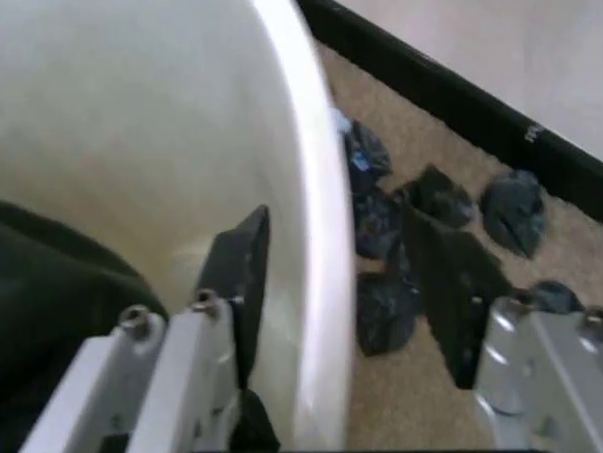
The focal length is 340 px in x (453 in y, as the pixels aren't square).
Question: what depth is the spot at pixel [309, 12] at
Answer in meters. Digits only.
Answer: 0.411

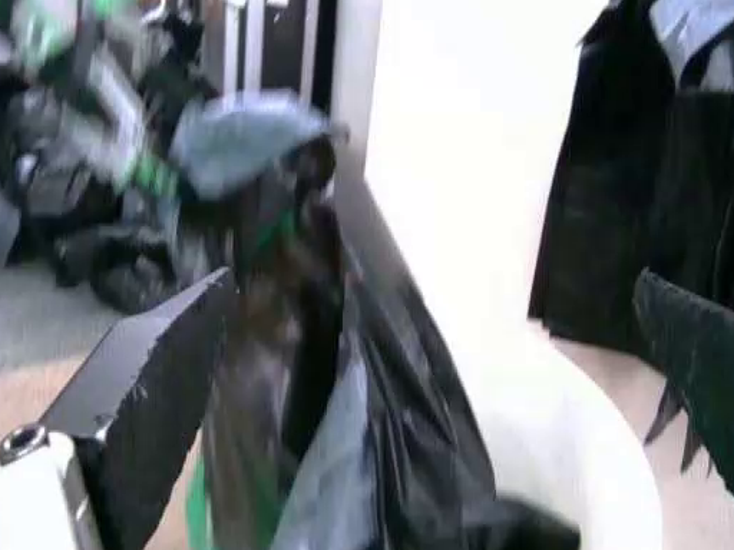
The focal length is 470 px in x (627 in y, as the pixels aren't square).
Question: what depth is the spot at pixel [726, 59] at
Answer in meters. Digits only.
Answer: 0.281

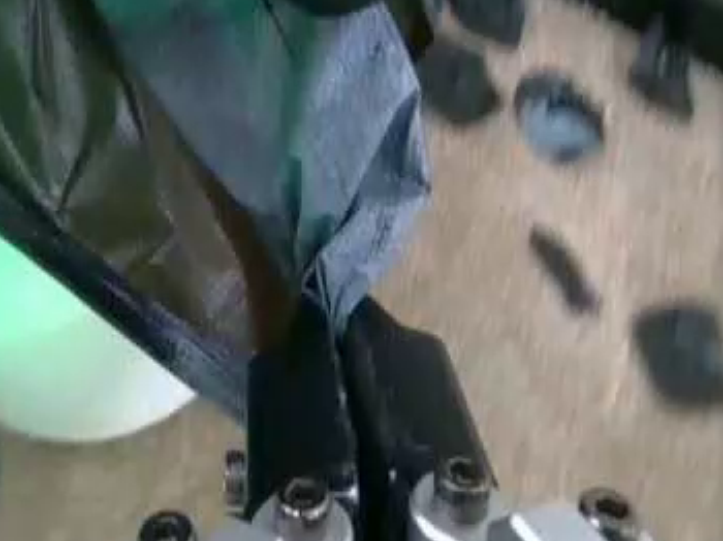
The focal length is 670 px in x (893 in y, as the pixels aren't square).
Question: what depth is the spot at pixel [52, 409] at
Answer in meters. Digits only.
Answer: 0.295

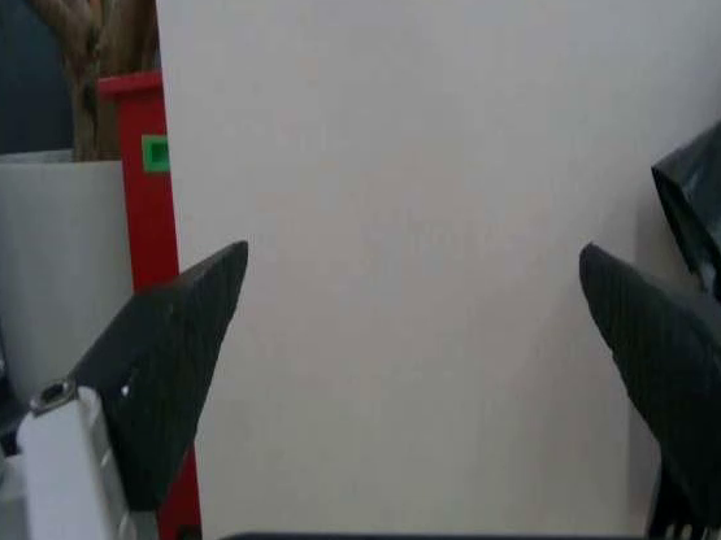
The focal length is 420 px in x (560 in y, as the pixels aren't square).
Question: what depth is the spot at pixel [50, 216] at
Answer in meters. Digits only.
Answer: 0.680

